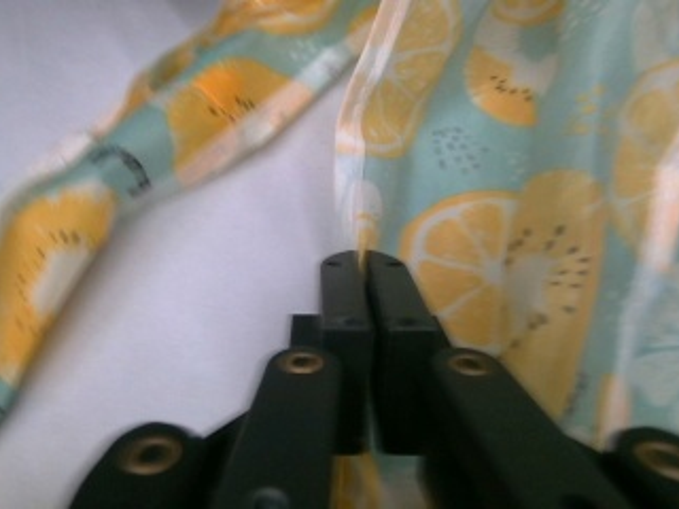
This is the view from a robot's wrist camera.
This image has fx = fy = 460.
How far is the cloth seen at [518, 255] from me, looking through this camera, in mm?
Depth: 94 millimetres.
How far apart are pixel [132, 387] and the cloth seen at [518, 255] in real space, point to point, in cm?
approx 8.8 centimetres
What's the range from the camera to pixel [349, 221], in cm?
It's 9.8 centimetres away.
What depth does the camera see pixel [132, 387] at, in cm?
Somewhere near 10.2 centimetres.
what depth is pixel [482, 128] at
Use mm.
It's 109 millimetres away.
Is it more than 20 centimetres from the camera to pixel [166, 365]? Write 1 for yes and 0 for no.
0
